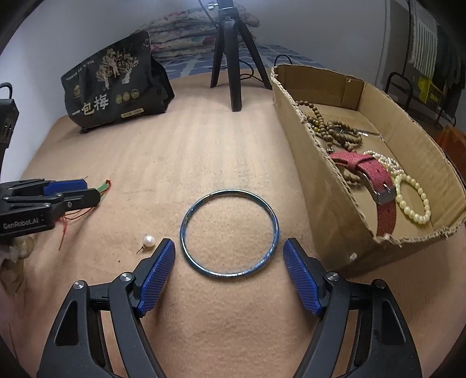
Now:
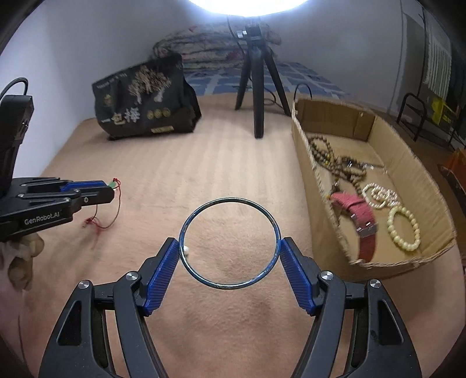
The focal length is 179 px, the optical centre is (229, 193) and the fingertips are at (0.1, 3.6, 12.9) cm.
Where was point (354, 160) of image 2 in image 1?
[346, 126]
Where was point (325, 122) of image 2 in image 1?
[309, 90]
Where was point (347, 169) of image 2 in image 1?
[341, 134]
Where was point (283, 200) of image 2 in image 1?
[268, 172]
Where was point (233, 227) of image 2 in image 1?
[207, 207]
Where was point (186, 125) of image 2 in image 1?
[158, 106]
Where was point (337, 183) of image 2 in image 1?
[331, 148]
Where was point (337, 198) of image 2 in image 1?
[337, 157]
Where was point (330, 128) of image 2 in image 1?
[315, 96]
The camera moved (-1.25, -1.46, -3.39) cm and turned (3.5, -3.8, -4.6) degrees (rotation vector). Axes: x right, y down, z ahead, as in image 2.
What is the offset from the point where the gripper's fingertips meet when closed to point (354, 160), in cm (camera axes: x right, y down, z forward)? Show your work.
In image 1: (346, 126)
Lens distortion: too large to triangulate
Estimated depth ~ 21.0 cm
Right of the camera ~ 18.0 cm
Down from the camera ~ -4.7 cm
From the fingertips = (right, down, depth) - fingertips = (18.0, -4.7, 21.0) - (0.1, 3.6, 12.9) = (17.9, -8.3, 8.1) cm
Between the fingers? no
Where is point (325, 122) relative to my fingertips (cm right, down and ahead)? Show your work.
In image 1: (309, 90)
Lens distortion: too large to triangulate
Estimated depth ~ 25.7 cm
Right of the camera ~ 16.4 cm
Down from the camera ~ -12.0 cm
From the fingertips = (right, down, depth) - fingertips = (16.4, -12.0, 25.7) - (0.1, 3.6, 12.9) = (16.3, -15.6, 12.8) cm
Between the fingers? no
